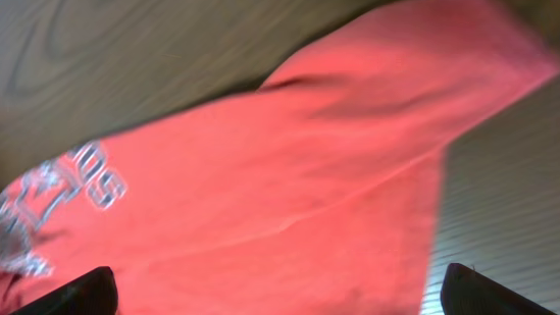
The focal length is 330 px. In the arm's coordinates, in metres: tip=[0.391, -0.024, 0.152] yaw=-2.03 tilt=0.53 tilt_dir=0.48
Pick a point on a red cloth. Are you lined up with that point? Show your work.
Red cloth: pixel (251, 207)
Spot straight below the gripper: (374, 193)
Error right in the picture ≈ -0.102 m
Error up in the picture ≈ -0.020 m
Picture right, in the arm's axes = (cos(yaw), sin(yaw)) = (cos(-2.03), sin(-2.03)) = (-0.443, -0.896)
Picture up, in the arm's axes = (-sin(yaw), cos(yaw)) = (0.896, -0.443)
Move = error right · picture right + error up · picture up = -0.102 · (-0.443, -0.896) + (-0.020) · (0.896, -0.443) = (0.027, 0.100) m
Goal = tip + move = (0.391, -0.024) + (0.027, 0.100) = (0.418, 0.076) m
Length of the move = √(0.027² + 0.100²) = 0.104 m
Lined up (within 0.02 m)? 0.104 ≥ 0.02, so no
